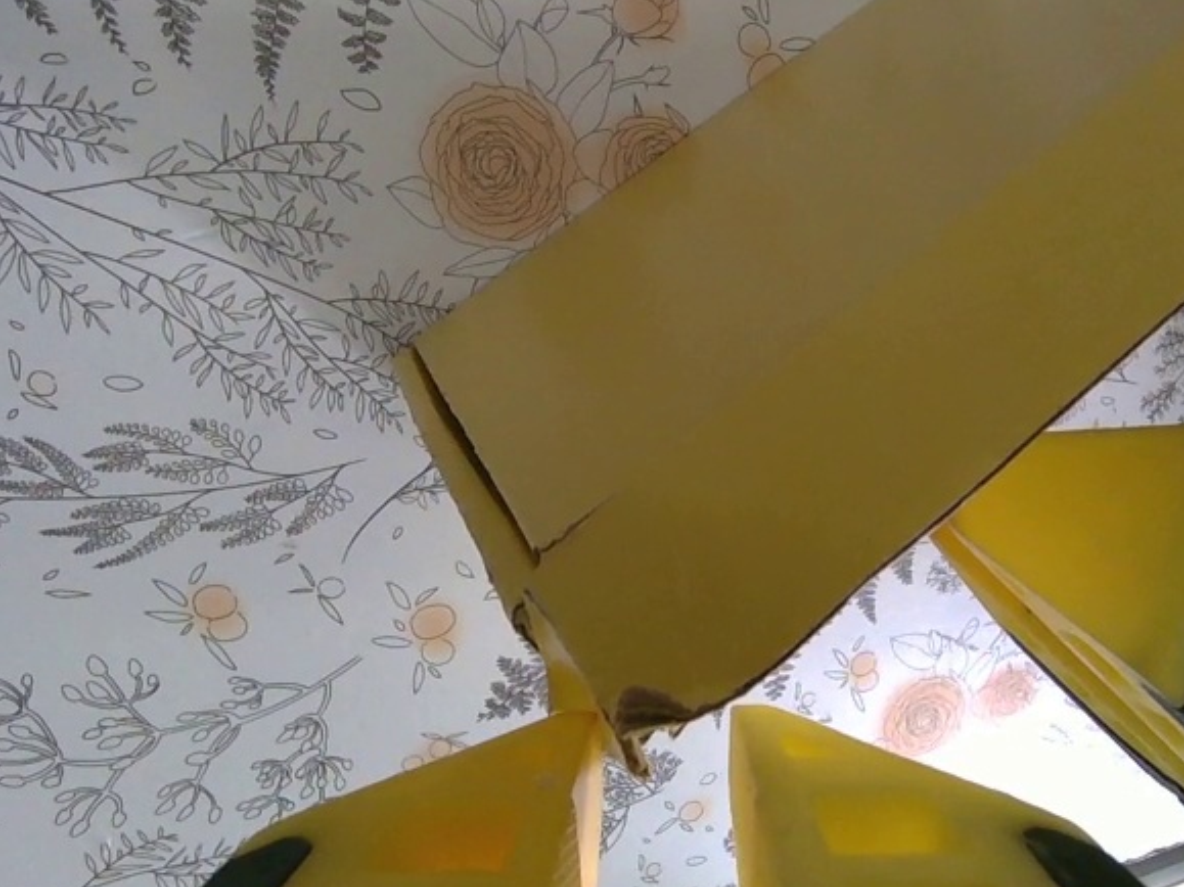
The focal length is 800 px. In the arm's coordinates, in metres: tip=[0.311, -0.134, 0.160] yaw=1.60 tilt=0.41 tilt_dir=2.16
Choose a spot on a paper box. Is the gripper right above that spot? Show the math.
Paper box: pixel (794, 424)
Spot straight below the gripper: (487, 468)
Offset right in the image ≈ 0.016 m
Offset up in the image ≈ 0.038 m
Image right, in the arm's axes = (cos(yaw), sin(yaw)) = (cos(1.60), sin(1.60)) = (-0.029, 1.000)
Image up, in the arm's axes = (-sin(yaw), cos(yaw)) = (-1.000, -0.029)
Move = offset right × image right + offset up × image up = 0.016 × (-0.029, 1.000) + 0.038 × (-1.000, -0.029) = (-0.038, 0.015) m
Target = tip + move = (0.311, -0.134) + (-0.038, 0.015) = (0.273, -0.119) m
Distance to move = √((-0.038)² + 0.015²) = 0.041 m
Lined up (within 0.02 m)? 0.041 ≥ 0.02, so no
